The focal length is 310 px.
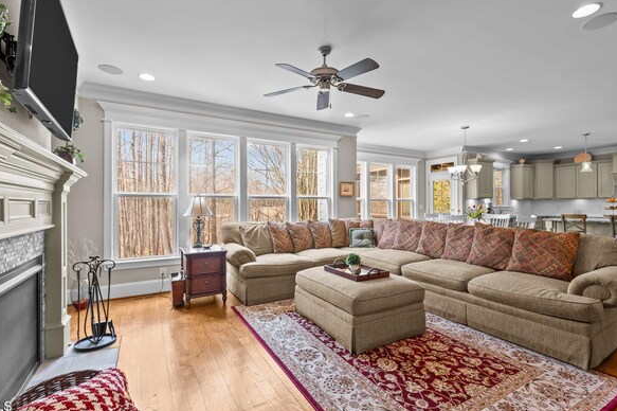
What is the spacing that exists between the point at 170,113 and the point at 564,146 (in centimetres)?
876

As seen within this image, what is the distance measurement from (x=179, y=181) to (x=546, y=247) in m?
4.39

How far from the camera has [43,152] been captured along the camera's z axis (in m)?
1.77

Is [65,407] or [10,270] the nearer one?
[65,407]

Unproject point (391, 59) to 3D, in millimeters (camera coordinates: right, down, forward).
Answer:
(819, -1443, 3044)

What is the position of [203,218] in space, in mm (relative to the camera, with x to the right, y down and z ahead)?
(-1541, 191, 4629)

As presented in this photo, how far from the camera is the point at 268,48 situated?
112 inches

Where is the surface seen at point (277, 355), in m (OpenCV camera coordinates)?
(-0.24, 1.18, 2.48)

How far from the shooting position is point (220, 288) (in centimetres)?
381

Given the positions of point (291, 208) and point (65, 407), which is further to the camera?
point (291, 208)

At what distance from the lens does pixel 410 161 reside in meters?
7.90

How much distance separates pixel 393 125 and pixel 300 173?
6.27 feet

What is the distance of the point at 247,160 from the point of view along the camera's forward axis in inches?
193

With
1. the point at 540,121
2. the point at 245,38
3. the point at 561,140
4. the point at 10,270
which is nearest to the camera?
the point at 10,270

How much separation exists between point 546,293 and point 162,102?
4.67 meters

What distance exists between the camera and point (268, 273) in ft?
12.3

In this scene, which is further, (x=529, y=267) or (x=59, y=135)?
(x=529, y=267)

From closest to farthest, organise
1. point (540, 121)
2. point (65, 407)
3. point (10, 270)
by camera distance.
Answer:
point (65, 407) → point (10, 270) → point (540, 121)

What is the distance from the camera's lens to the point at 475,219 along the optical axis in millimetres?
5044

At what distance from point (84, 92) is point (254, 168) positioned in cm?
233

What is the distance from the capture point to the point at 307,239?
4.70 meters

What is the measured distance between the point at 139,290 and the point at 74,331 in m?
1.07

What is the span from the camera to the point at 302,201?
5589mm
